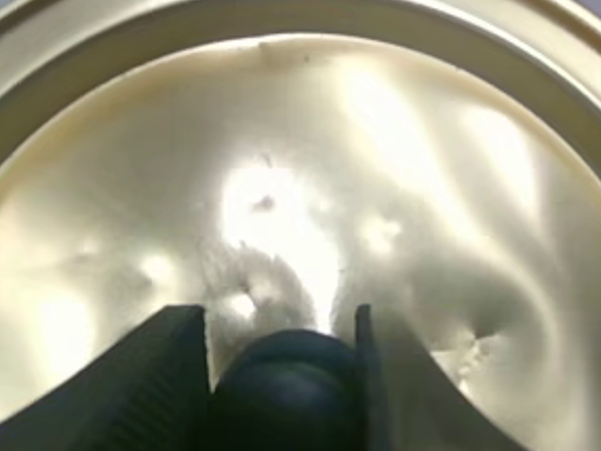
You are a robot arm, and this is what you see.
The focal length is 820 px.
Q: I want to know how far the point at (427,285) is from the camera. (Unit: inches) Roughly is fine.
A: 6
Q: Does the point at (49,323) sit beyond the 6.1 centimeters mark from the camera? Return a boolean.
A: True
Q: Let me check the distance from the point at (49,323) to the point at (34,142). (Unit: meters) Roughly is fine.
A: 0.03
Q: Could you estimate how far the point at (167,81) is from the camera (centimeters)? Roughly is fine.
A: 15
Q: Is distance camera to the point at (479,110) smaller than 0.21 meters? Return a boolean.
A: True
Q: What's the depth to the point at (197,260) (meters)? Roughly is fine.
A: 0.15
